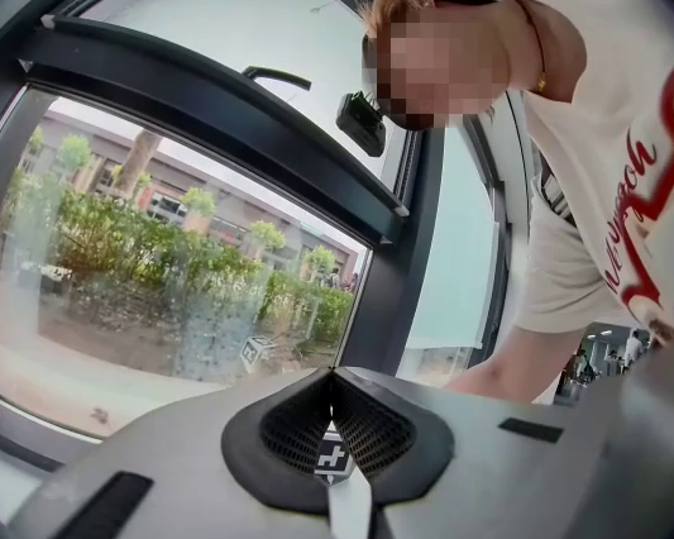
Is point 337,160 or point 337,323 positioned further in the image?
point 337,323

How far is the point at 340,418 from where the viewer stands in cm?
9.3

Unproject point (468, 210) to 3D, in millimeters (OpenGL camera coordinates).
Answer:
(792, 354, -1004)

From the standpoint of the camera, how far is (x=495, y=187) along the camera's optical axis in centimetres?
180.3

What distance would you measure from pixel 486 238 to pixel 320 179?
1701mm

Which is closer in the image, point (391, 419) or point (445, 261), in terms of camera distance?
point (391, 419)

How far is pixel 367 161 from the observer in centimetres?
44.1

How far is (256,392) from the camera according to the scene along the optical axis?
0.238 ft

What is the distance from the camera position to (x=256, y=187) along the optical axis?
12.50 inches

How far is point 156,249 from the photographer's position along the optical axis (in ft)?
0.79

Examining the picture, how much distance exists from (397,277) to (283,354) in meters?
0.30

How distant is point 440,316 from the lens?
32.82 inches

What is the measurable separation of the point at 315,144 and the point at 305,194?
0.282 ft

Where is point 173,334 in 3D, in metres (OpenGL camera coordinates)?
(-0.291, -0.117, -0.268)

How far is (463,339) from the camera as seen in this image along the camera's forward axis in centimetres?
116.8

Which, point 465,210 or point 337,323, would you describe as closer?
point 337,323

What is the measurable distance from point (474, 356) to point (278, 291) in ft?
6.27

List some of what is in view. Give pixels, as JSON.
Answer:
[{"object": "window glass", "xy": [165, 281]}]
